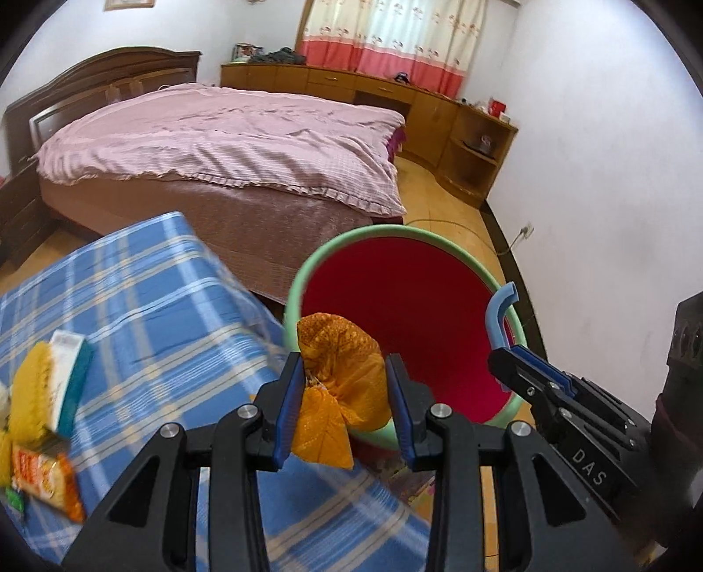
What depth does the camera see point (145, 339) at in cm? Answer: 17.8 cm
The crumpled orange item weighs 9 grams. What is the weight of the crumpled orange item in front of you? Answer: 9 grams
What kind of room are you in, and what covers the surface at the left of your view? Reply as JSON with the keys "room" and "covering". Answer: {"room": "bedroom", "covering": "blue plaid cloth"}
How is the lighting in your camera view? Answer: The room is fairly bright, with light coming in from the curtained window area.
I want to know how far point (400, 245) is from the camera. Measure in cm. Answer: 31.6 cm
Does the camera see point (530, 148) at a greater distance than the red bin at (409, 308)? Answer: Yes
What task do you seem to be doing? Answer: Dropping crumpled trash into a bin
